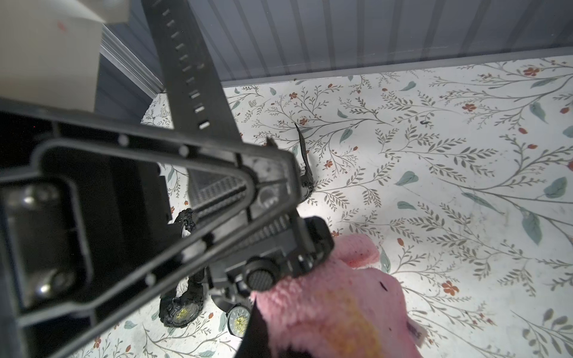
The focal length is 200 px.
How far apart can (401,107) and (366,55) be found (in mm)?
145

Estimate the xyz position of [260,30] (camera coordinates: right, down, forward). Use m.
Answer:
(-0.036, -0.298, 0.440)

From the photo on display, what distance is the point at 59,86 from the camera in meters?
0.079

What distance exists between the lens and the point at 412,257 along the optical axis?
260mm

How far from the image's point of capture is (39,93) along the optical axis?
0.073 metres

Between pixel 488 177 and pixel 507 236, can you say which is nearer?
pixel 507 236

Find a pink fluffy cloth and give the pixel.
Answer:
(325,294)

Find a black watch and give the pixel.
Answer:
[279,257]

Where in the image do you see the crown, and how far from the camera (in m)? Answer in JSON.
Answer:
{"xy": [260, 276], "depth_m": 0.062}

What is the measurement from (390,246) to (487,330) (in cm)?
11.1

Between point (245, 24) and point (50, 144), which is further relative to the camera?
point (245, 24)

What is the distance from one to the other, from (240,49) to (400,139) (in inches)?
16.30

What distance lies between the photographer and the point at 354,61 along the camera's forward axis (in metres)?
0.436

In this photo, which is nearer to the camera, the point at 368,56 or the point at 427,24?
the point at 427,24

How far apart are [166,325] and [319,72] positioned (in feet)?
1.720

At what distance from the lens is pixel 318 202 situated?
0.333 m

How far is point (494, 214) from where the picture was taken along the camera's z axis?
24.9cm

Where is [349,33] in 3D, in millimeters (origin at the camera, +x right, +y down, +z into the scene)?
(141, -258, 390)

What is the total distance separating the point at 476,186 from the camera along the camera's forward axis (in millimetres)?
266

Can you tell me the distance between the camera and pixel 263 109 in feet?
1.537
